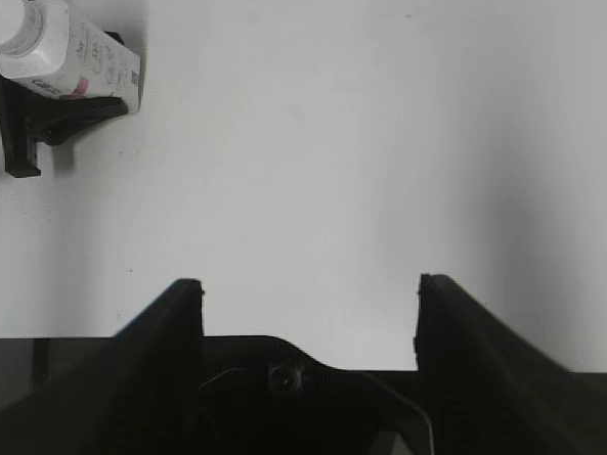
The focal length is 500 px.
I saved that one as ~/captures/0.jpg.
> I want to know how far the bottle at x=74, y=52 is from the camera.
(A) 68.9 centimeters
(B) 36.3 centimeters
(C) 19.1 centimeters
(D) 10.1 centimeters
B
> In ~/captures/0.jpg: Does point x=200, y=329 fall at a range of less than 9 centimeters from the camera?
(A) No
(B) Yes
A
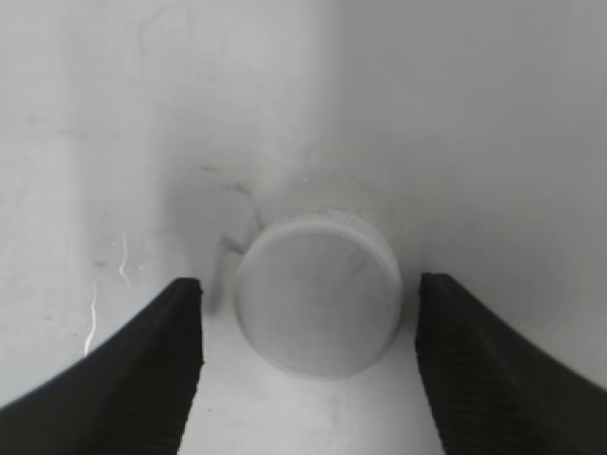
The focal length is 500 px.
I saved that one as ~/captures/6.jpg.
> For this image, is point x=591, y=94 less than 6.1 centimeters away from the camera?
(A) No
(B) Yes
A
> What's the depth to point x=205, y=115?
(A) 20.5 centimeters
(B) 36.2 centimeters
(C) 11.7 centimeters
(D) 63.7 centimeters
C
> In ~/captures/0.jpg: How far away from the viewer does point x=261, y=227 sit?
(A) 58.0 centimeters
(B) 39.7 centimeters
B
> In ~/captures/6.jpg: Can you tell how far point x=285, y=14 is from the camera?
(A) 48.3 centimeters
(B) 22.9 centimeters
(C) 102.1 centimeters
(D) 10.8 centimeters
D
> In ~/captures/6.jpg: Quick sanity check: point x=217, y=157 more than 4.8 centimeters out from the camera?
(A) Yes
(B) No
A
